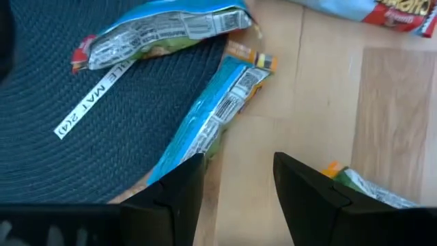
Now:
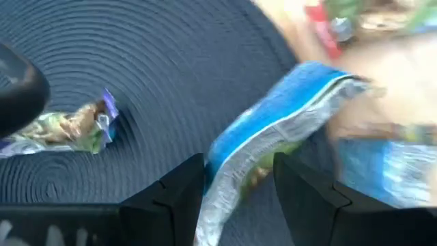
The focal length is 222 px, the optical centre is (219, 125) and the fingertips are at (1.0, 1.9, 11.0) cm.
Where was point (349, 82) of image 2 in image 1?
[241, 13]
